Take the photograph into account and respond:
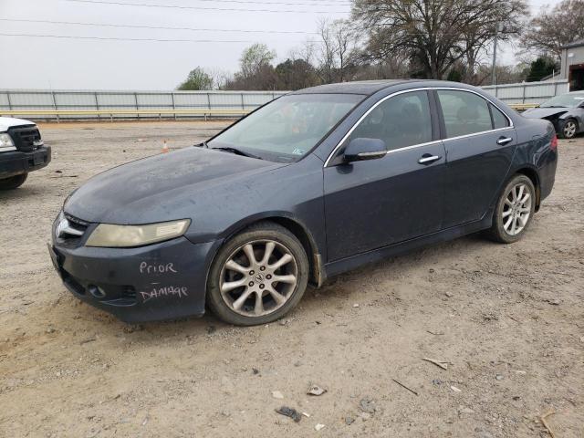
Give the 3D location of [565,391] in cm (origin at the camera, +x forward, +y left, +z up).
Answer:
(270, -148, -94)

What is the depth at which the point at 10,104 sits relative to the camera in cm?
3002

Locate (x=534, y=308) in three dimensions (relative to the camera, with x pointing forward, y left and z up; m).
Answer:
(3.67, -1.79, -0.66)

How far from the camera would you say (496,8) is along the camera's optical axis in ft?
132

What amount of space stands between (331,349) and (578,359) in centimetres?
149

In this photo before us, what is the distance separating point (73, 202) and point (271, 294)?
5.20ft

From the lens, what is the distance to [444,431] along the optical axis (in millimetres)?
2424

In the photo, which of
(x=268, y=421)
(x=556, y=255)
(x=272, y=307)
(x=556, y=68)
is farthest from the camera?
(x=556, y=68)

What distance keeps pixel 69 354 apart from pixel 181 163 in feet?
5.17

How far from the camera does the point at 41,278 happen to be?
4363 mm

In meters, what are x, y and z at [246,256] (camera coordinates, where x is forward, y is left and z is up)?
(3.33, 0.30, -0.25)

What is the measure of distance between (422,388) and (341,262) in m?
1.20

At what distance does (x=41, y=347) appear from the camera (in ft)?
10.6

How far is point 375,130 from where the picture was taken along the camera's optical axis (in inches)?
155

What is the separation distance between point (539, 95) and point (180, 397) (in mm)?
33414

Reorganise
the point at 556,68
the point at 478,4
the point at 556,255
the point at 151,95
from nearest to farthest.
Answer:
the point at 556,255 → the point at 151,95 → the point at 478,4 → the point at 556,68

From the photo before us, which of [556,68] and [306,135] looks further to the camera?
[556,68]

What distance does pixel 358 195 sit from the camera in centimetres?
370

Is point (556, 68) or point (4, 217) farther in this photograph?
point (556, 68)

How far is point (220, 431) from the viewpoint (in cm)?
245

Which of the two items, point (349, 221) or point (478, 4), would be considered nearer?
point (349, 221)

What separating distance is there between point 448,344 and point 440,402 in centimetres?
63

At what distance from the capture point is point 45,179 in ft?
30.8
